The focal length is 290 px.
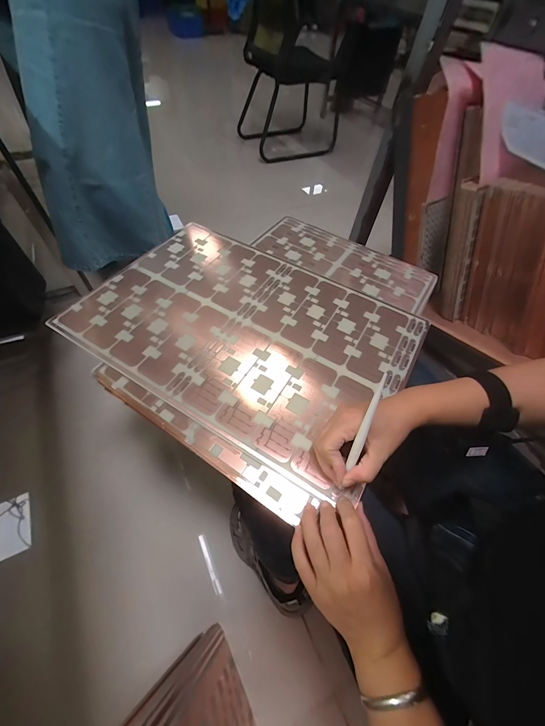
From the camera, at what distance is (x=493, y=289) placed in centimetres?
64.9

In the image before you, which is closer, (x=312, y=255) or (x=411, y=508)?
(x=411, y=508)

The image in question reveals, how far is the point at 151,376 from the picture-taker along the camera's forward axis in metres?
0.407

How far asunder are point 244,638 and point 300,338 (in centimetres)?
64.6

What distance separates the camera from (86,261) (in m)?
0.690

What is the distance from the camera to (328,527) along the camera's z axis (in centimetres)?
27.6

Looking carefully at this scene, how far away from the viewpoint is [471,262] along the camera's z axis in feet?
2.164

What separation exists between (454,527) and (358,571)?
0.176 m

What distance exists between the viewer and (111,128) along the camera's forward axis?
0.615 meters

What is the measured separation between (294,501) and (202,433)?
0.446 ft

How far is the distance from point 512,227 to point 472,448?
19.08 inches

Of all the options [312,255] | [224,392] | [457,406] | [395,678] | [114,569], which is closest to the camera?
[395,678]

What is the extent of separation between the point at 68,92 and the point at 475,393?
0.840 meters

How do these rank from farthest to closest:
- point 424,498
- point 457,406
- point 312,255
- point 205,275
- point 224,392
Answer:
1. point 312,255
2. point 205,275
3. point 424,498
4. point 224,392
5. point 457,406

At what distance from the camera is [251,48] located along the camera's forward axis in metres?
1.497

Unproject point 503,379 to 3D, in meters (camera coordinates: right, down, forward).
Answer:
(0.254, 0.018, 0.321)

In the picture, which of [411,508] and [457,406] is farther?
[411,508]

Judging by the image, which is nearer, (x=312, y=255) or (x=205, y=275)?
(x=205, y=275)

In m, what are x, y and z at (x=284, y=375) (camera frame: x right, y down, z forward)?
(0.017, 0.017, 0.415)

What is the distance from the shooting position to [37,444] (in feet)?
2.678

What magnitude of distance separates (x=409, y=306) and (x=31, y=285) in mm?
1056

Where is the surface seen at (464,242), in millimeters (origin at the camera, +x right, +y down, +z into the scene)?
(416, -260, 632)

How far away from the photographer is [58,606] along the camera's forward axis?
0.624 m
